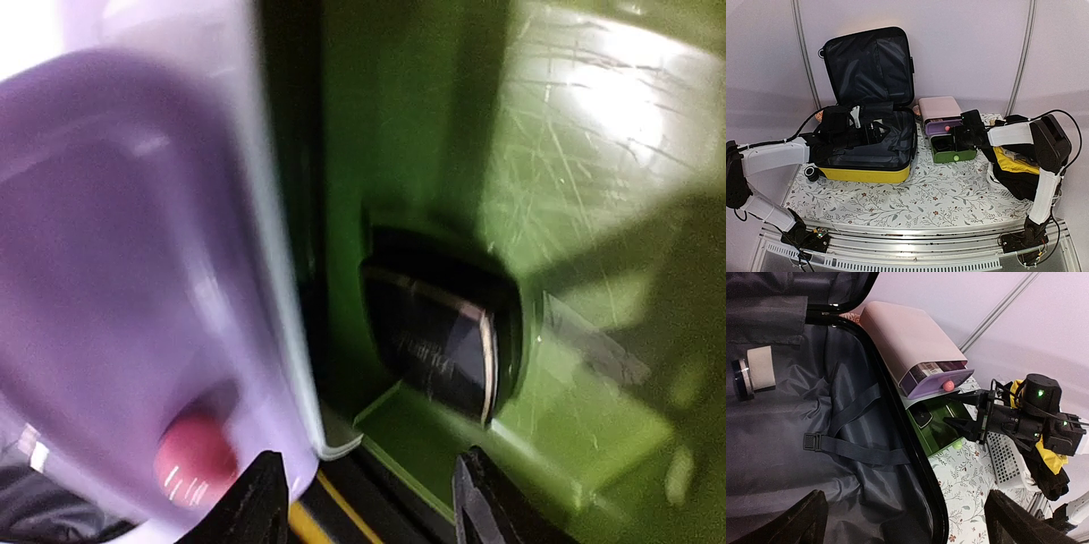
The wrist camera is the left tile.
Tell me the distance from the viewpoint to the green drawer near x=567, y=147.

roughly 0.089 m

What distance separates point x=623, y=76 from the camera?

roughly 0.068 m

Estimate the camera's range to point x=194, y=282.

roughly 0.074 m

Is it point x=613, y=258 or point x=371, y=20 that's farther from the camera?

point x=371, y=20

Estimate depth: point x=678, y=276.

roughly 0.078 m

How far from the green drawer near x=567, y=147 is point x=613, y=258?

roughly 0.033 m

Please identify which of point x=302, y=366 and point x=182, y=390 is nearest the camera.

point x=182, y=390

